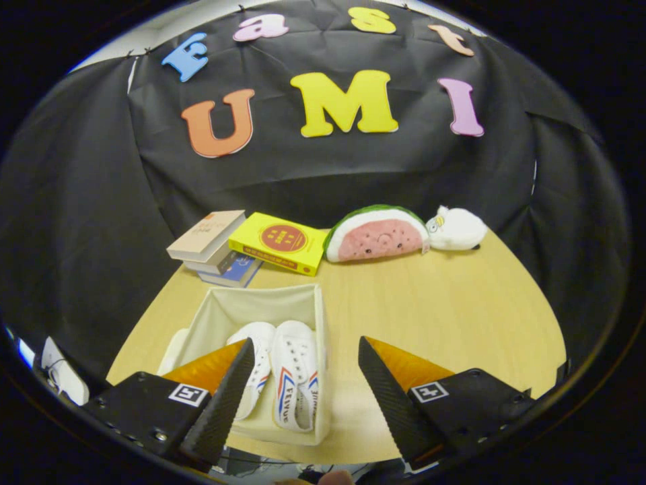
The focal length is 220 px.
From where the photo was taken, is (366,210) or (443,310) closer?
(443,310)

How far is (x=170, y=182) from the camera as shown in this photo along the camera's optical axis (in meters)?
0.789

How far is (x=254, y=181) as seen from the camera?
2.603 ft

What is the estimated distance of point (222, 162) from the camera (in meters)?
0.752

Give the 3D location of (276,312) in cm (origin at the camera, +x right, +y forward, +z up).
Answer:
(-7.8, 34.9, -13.7)

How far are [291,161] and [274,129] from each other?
16.1 centimetres

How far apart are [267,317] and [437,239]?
0.518 meters

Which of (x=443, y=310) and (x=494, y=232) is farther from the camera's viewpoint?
(x=494, y=232)

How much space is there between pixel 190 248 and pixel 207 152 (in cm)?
49.5

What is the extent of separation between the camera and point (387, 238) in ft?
1.841

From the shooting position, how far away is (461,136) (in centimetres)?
62.3

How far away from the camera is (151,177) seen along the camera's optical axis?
0.745 meters

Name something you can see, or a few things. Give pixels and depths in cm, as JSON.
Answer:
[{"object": "storage box", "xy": [250, 303], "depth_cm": 34.0}, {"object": "table", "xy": [452, 316], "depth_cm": 38.2}, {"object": "watermelon plush", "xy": [378, 234], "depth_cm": 55.6}, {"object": "yellow book", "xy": [277, 242], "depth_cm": 58.7}, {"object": "small white plush", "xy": [457, 229], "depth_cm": 53.4}]

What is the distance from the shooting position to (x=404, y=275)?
0.536 m

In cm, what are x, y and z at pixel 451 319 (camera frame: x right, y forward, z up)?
(27.8, 37.6, -18.6)

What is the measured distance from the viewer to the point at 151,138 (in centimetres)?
64.8

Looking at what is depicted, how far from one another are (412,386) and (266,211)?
2.817 feet

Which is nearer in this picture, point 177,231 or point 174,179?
point 174,179
